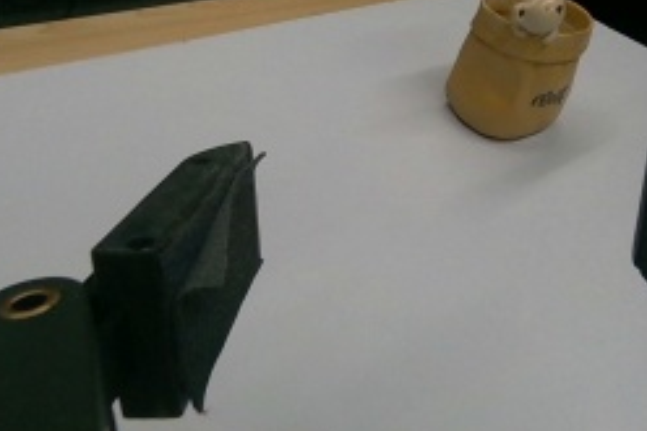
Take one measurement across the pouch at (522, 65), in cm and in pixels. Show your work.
Physical size ≈ 7.5 cm
Opposite edges: (465, 42), (571, 85)
Apparent size = √((571 - 465)² + (85 - 42)²) = 114 px
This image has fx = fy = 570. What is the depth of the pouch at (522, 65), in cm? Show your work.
Depth = focal length × physical size / apparent size = 570 × 7.5 / 114 = 37.5 cm
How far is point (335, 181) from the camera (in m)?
0.319
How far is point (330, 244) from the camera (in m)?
0.282
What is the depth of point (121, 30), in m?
0.446
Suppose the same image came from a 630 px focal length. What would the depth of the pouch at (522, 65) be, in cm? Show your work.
Depth = focal length × physical size / apparent size = 630 × 7.5 / 114 = 41.4 cm
